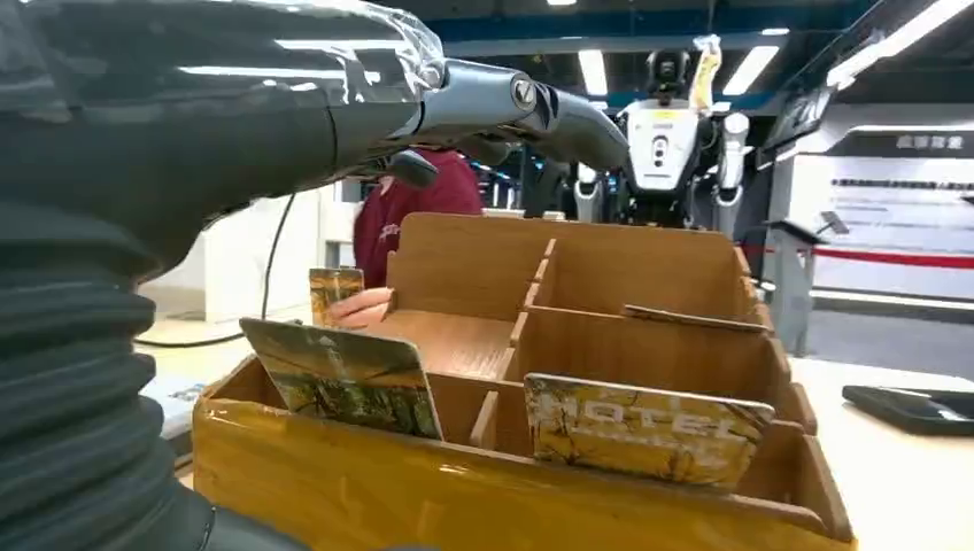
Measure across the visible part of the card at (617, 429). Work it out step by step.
True span: about 5.4 cm
Opposite edges: (529, 418), (755, 448)
Span in the image = sqrt((755 - 529)^2 + (448 - 418)^2) = 228 px
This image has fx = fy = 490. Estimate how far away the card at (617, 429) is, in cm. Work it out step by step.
Distance from the camera = focal length * true span / span in the image = 490 * 5.4 / 228 = 11.6 cm
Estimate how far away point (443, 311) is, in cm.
31.5
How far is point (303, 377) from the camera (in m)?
0.150
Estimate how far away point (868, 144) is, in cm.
521.0
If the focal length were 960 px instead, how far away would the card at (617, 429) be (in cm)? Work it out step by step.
Distance from the camera = focal length * true span / span in the image = 960 * 5.4 / 228 = 22.7 cm
